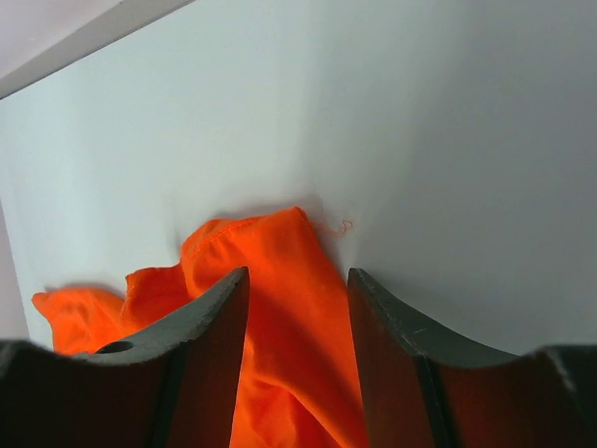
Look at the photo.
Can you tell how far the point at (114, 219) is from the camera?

It's about 0.298 metres away.

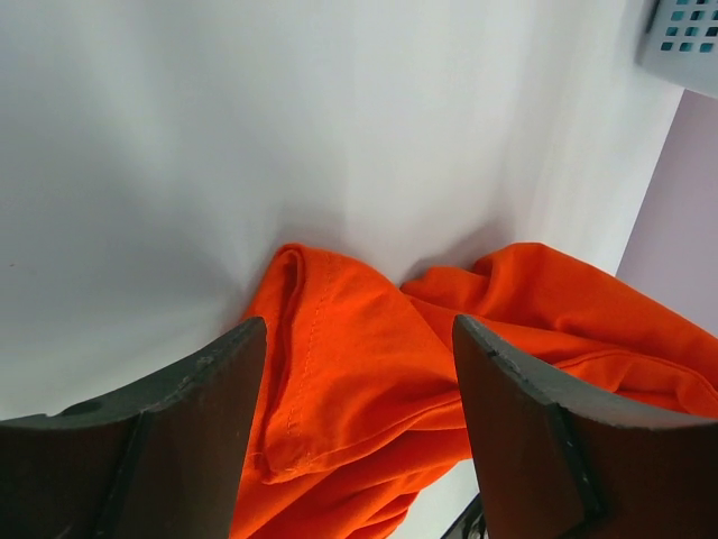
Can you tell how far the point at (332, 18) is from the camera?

It's about 0.139 metres away.

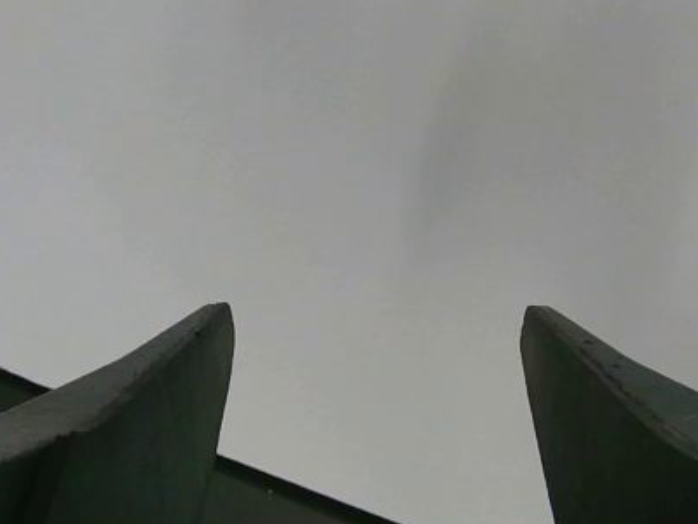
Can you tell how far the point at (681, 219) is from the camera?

It's about 0.338 metres away.

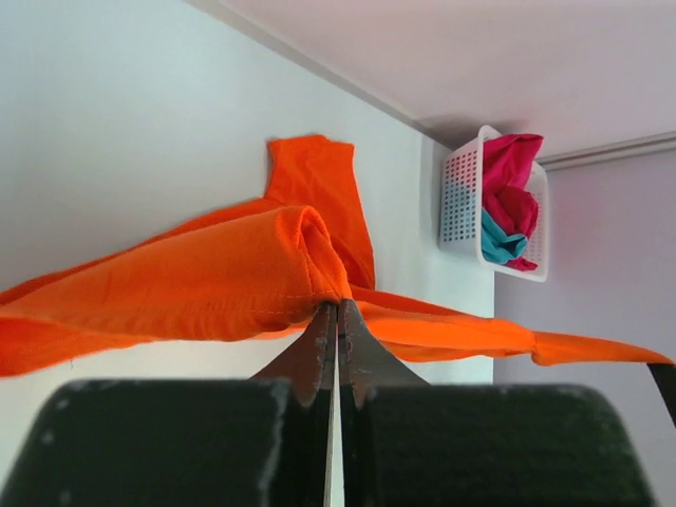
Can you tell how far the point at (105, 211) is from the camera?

It's about 0.393 metres away.

